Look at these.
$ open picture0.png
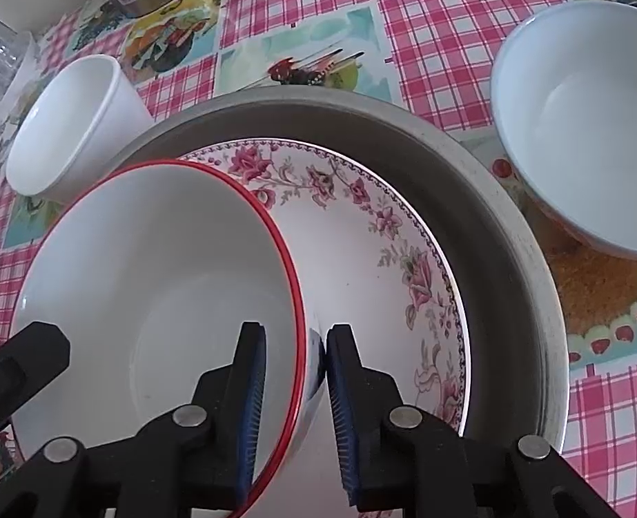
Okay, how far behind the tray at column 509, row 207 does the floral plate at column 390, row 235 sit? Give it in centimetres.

2.3

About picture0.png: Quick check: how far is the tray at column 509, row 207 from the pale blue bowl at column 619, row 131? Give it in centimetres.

8.5

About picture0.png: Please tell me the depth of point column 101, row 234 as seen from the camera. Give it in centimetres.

13.6

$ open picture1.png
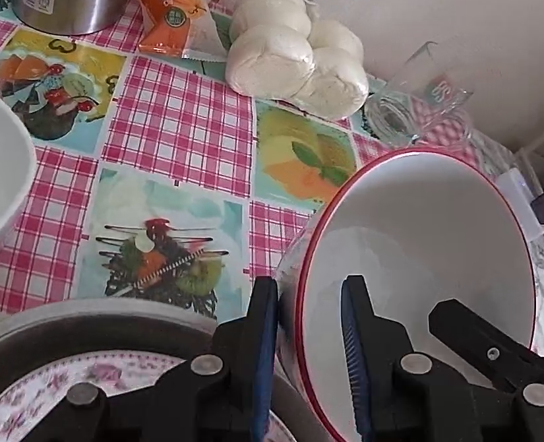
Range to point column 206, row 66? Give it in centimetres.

37.8

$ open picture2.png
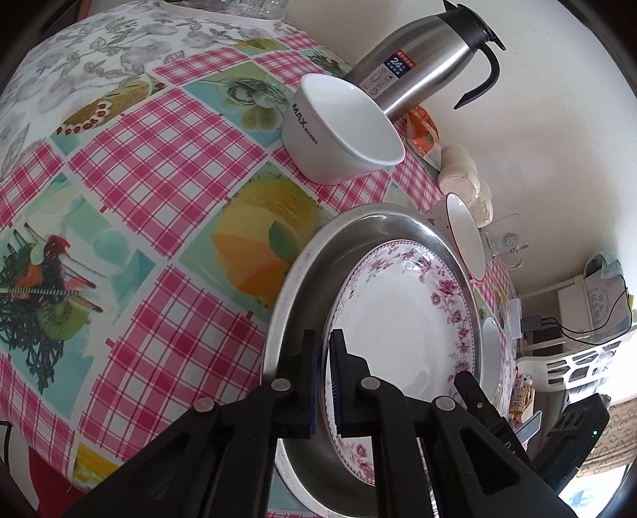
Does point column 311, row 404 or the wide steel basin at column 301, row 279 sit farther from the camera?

wide steel basin at column 301, row 279

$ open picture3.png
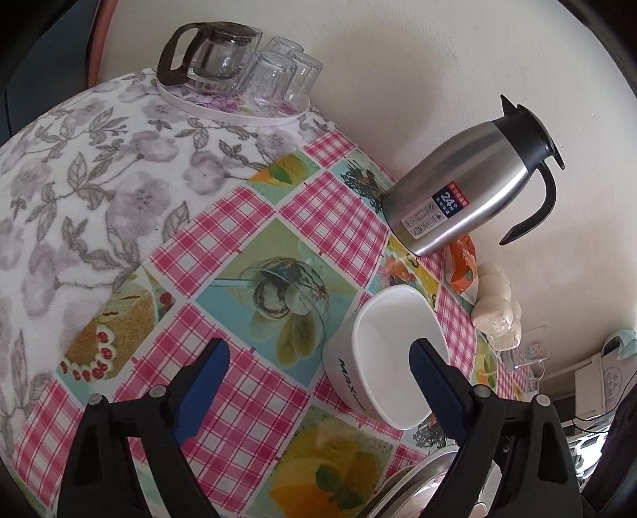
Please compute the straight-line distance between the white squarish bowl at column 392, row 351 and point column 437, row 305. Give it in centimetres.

14.0

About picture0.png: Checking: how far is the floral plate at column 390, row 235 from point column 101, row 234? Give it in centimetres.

10.2

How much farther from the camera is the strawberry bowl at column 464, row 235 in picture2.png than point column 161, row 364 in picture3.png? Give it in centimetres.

15.8

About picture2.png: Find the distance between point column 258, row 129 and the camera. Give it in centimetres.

19.3

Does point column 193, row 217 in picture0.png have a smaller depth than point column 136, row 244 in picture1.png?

Yes.

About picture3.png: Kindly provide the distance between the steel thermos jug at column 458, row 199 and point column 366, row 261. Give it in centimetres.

14.3

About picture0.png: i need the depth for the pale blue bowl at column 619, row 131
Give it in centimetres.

14.3

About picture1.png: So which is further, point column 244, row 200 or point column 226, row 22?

point column 226, row 22

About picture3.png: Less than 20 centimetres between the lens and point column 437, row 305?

No.

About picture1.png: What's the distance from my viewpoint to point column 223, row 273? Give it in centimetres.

28.7

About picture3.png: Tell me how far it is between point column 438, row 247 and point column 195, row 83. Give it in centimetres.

44.1

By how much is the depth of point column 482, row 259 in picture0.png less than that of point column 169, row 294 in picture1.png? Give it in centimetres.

13.8

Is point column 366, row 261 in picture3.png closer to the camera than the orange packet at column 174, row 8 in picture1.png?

Yes.

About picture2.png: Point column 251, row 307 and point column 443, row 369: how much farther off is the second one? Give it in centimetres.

4.2

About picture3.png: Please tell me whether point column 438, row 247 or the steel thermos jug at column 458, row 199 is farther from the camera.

point column 438, row 247

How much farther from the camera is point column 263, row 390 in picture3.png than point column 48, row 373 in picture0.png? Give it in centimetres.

5.6

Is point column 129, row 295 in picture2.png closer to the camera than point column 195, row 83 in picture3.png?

Yes.

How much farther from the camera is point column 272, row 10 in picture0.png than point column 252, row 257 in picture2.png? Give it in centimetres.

11.7

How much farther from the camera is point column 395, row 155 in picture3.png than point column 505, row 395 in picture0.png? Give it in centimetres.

30.1

